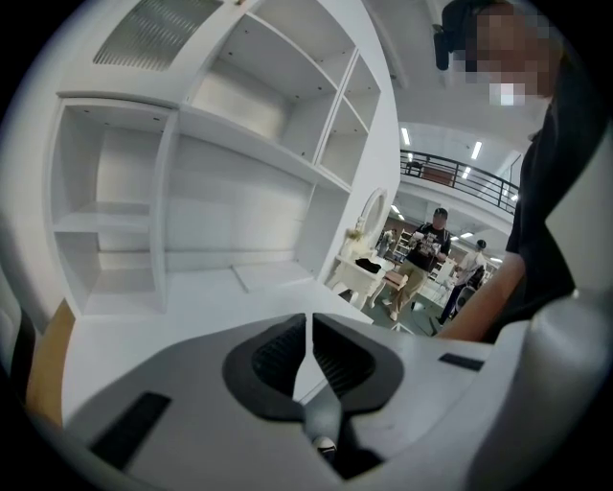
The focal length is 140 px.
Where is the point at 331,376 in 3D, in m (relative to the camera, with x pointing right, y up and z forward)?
(0.016, -0.084, 0.073)

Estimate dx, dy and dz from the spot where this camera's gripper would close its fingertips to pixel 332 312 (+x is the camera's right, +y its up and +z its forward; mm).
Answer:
(103, -237, 474)

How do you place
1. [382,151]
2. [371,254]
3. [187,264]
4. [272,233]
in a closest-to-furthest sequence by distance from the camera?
[187,264] → [272,233] → [382,151] → [371,254]

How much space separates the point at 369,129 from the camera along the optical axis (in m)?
0.57

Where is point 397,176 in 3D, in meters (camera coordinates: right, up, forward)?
(1.405, 1.054, 1.899)

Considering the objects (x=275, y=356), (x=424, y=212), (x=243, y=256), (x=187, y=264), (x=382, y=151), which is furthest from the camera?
(x=424, y=212)

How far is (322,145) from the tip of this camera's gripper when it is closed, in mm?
511

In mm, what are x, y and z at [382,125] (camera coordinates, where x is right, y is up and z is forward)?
(719, 1143, 1047)

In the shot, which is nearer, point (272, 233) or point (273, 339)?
point (273, 339)

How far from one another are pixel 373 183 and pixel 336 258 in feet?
2.86

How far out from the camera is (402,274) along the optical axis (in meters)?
1.81

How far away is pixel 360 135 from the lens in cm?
60.0

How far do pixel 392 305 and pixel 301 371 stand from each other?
7.611 ft

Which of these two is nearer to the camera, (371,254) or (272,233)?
(272,233)

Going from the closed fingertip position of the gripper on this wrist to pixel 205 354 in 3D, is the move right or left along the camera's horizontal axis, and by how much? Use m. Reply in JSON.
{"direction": "left", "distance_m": 0.053}

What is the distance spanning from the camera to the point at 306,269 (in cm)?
85.4

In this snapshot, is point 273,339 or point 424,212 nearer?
point 273,339

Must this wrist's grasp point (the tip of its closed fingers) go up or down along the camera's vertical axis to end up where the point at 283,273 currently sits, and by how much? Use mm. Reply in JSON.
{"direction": "down", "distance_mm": 94}

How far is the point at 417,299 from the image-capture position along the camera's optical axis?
10.175 feet

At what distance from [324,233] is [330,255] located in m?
0.62

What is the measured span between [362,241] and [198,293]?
166.2cm

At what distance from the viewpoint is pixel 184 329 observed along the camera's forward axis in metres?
0.28

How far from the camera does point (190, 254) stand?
485 millimetres

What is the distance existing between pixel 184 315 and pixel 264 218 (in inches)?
20.32

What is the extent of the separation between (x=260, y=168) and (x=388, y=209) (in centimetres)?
212.6

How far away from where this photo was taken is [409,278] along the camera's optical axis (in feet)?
5.94

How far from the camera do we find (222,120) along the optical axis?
0.735 feet
